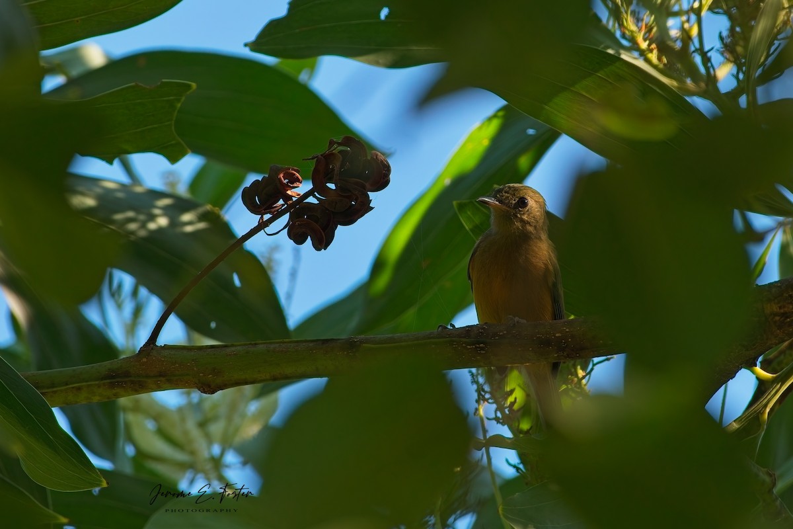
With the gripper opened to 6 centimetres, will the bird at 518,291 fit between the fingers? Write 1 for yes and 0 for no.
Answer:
1
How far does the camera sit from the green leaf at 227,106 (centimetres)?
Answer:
56.8 centimetres
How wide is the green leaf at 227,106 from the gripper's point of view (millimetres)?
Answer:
49 millimetres
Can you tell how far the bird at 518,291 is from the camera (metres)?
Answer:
0.574 metres
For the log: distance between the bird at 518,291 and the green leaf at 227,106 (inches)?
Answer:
6.6 inches
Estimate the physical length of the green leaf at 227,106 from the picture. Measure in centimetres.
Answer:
15.2 centimetres
